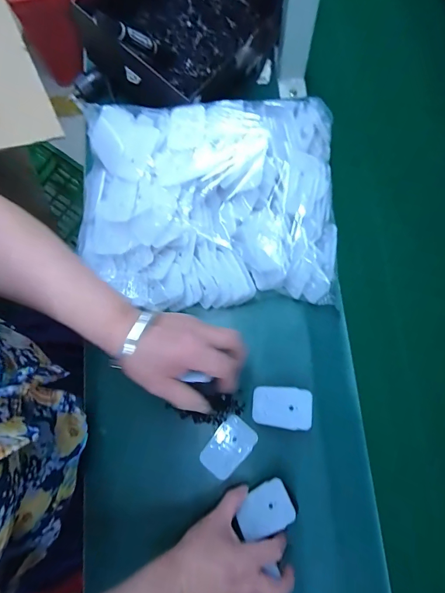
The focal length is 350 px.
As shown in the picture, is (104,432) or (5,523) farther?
(104,432)

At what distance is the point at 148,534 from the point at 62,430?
0.513 ft

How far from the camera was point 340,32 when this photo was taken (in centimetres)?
59.9

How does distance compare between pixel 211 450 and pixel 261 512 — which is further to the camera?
pixel 211 450

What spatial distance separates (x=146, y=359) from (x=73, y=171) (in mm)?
800

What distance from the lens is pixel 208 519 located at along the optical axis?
370mm

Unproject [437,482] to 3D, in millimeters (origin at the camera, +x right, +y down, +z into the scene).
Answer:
(258, 224, 412)

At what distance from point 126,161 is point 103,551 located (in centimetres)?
45.3

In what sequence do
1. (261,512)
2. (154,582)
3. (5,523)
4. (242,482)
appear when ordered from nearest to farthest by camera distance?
(5,523), (154,582), (261,512), (242,482)

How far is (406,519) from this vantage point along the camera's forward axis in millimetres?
395

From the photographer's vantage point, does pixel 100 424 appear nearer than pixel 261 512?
No

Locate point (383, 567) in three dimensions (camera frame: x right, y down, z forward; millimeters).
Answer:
(175, 294, 370)

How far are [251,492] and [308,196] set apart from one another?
0.349 m

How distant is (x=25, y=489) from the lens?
0.312m

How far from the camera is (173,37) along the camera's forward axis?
53.5 cm

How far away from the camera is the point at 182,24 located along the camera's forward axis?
1.745 ft

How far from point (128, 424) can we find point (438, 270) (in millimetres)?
484

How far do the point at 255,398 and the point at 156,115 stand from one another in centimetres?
37.6

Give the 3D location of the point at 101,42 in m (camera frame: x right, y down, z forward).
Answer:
(-0.158, -0.332, 0.463)

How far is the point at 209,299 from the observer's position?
45.7 cm

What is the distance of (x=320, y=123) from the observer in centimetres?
43.3

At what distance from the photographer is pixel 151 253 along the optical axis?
0.443m

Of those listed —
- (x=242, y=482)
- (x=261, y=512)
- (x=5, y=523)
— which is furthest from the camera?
(x=242, y=482)
